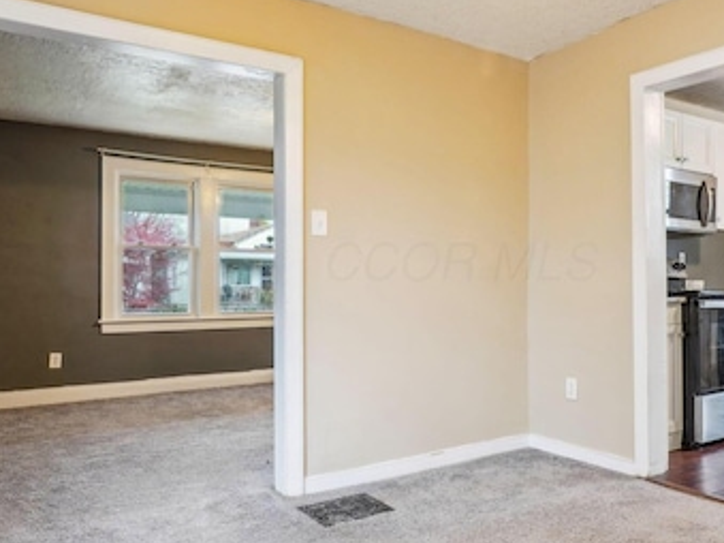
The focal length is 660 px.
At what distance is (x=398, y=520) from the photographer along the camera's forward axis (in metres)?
2.76

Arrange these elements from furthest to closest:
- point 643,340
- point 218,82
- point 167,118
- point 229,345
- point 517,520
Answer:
point 229,345 > point 167,118 > point 218,82 > point 643,340 > point 517,520

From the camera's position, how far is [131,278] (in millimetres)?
6281

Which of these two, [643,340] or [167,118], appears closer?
[643,340]

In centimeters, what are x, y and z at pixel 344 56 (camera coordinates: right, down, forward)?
(-7, -108, 332)

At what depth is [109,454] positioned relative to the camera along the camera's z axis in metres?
4.08

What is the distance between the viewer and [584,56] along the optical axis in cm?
351

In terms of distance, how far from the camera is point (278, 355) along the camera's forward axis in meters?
3.21

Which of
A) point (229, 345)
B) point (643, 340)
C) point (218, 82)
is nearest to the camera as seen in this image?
point (643, 340)

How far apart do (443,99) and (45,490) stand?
2792 mm

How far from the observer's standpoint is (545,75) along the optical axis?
3772mm

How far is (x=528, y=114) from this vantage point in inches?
153

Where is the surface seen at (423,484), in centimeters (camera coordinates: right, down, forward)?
(32, 104, 323)

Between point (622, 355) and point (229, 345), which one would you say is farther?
point (229, 345)

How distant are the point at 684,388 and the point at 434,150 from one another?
2.07 meters

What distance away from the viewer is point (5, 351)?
5.73m

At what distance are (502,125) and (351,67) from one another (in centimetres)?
102

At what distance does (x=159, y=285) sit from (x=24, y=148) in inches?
60.8

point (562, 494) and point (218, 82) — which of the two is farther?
point (218, 82)

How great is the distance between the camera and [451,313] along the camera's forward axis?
362 centimetres

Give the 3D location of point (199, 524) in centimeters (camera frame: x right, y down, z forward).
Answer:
(-64, 103, 284)

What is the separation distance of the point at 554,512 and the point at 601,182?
5.61 feet

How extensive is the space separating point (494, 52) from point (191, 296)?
390cm
